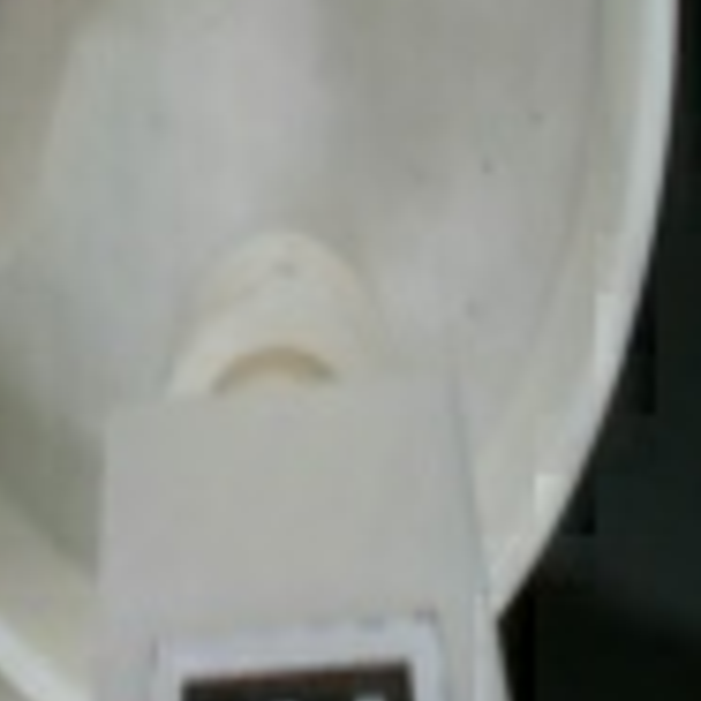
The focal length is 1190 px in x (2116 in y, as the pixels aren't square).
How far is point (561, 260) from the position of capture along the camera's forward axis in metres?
0.156

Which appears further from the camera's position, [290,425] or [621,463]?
[621,463]

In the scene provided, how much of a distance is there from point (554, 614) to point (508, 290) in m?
0.033

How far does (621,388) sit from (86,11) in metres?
0.080

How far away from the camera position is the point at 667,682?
179 mm

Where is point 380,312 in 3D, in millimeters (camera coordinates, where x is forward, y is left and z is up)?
(160, -4, 3)

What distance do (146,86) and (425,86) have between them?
1.43 inches

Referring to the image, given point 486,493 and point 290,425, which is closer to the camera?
point 290,425

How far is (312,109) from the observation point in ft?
0.512

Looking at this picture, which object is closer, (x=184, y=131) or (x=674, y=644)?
(x=184, y=131)

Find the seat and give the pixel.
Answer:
[448,192]

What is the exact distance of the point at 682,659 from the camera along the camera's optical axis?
0.587 ft

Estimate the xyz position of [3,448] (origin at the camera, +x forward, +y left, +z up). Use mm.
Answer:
(153, 45, -7)

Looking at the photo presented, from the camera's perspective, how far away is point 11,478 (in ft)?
0.501

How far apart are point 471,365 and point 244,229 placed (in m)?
0.032

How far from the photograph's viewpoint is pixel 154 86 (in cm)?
15.4

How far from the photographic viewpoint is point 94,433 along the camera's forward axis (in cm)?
15.7

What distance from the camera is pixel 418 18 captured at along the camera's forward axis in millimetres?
155
